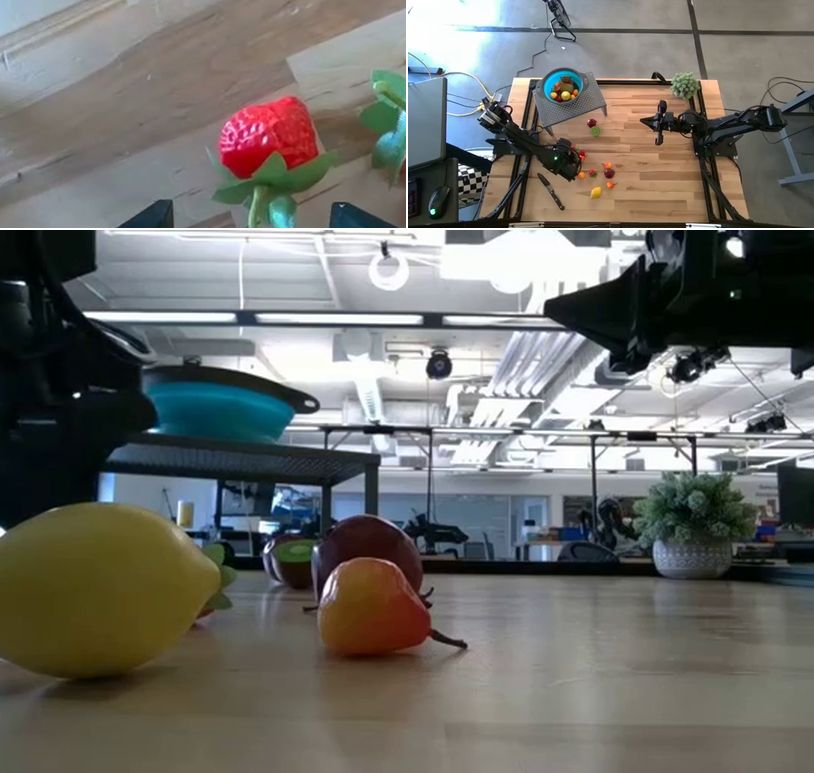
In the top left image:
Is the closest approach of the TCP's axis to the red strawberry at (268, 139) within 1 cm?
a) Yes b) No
b) No
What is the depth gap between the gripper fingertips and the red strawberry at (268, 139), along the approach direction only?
0.9 cm.
